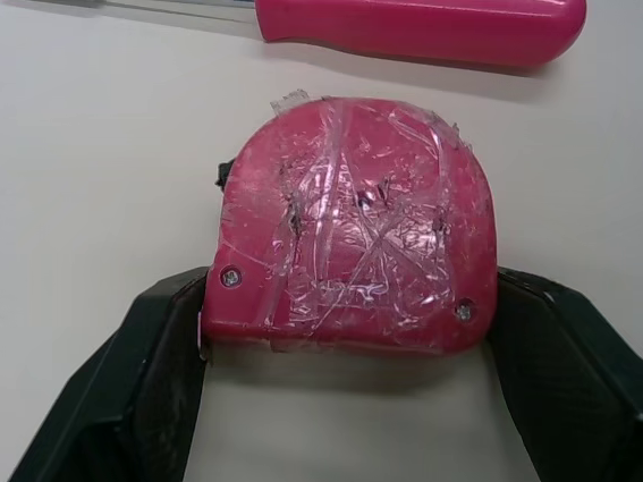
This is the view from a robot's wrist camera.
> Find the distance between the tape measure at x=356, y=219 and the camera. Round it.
8 centimetres
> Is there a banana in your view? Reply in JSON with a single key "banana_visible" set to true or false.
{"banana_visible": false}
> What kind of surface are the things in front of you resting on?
They are resting on a plain, smooth white surface.
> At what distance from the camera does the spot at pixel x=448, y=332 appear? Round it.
8 centimetres
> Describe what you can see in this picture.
A pinkish-red, rounded object with two visible screws and clear tape wrapped over it sits between two dark gripper fingers on a white surface, with a pink-handled tool lying behind it.
